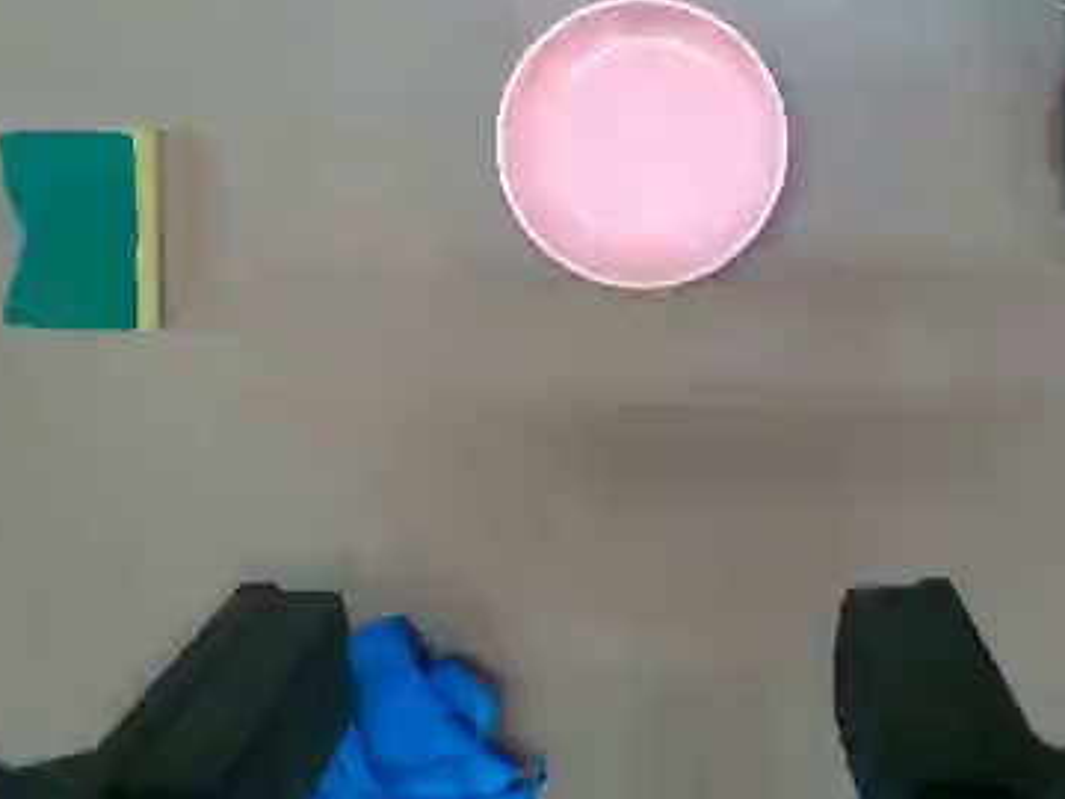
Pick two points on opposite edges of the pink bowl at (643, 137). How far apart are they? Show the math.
Physical size ≈ 13.5 cm
Edges: (498, 143), (785, 143)
Apparent size = 785 − 498 = 287 px
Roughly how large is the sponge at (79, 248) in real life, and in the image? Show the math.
Physical size ≈ 9.8 cm
Edges: (79, 131), (79, 326)
Apparent size = 326 − 131 = 195 px
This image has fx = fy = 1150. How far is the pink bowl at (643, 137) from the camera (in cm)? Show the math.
Depth = focal length × physical size / apparent size = 1150 × 13.5 / 287 = 54.1 cm
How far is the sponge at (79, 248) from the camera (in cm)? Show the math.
Depth = focal length × physical size / apparent size = 1150 × 9.8 / 195 = 57.8 cm
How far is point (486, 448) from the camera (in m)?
0.61
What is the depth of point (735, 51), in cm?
53.2
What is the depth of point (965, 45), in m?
0.57
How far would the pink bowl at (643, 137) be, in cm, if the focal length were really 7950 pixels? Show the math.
Depth = focal length × physical size / apparent size = 7950 × 13.5 / 287 = 374.0 cm
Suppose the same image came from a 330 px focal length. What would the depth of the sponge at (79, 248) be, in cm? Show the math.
Depth = focal length × physical size / apparent size = 330 × 9.8 / 195 = 16.6 cm
